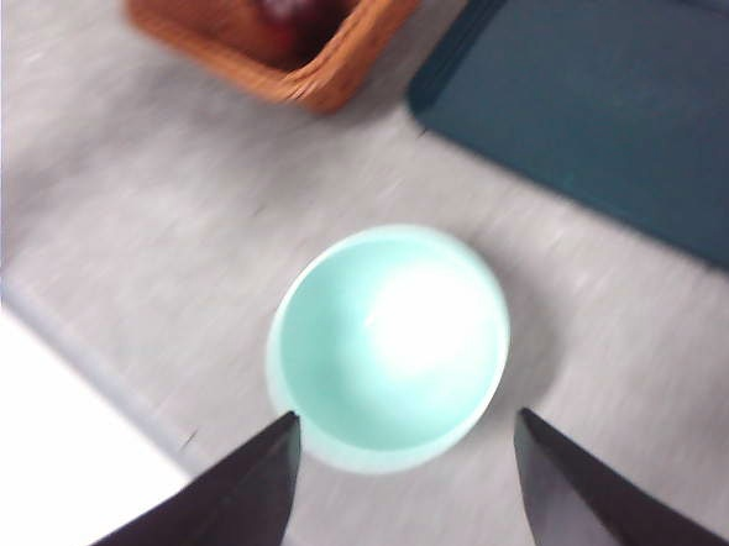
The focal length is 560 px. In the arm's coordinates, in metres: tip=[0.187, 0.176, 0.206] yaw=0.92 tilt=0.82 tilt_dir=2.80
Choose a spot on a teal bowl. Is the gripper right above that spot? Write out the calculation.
Teal bowl: pixel (391, 332)
Spot straight below the gripper: (514, 486)
Error right in the image ~ -0.067 m
Error up in the image ~ 0.088 m
Image right, in the arm's axes = (cos(yaw), sin(yaw)) = (cos(0.92), sin(0.92)) = (0.606, 0.796)
Image up, in the arm's axes = (-sin(yaw), cos(yaw)) = (-0.796, 0.606)
Move = error right * image right + error up * image up = -0.067 * (0.606, 0.796) + 0.088 * (-0.796, 0.606) = (-0.111, 0.000) m
New position = tip + move = (0.187, 0.176) + (-0.111, 0.000) = (0.076, 0.176) m
Length of the move = sqrt((-0.111)**2 + 0.000**2) = 0.111 m
Lined up (within 0.02 m)? 0.111 >= 0.02, so no
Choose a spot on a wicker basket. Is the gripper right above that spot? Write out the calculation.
Wicker basket: pixel (344, 56)
Spot straight below the gripper: (514, 486)
Error right in the image ~ -0.075 m
Error up in the image ~ 0.236 m
Image right, in the arm's axes = (cos(yaw), sin(yaw)) = (cos(0.92), sin(0.92)) = (0.606, 0.796)
Image up, in the arm's axes = (-sin(yaw), cos(yaw)) = (-0.796, 0.606)
Move = error right * image right + error up * image up = -0.075 * (0.606, 0.796) + 0.236 * (-0.796, 0.606) = (-0.233, 0.083) m
New position = tip + move = (0.187, 0.176) + (-0.233, 0.083) = (-0.046, 0.259) m
Length of the move = sqrt((-0.233)**2 + 0.083**2) = 0.247 m
Lined up (within 0.02 m)? 0.247 >= 0.02, so no
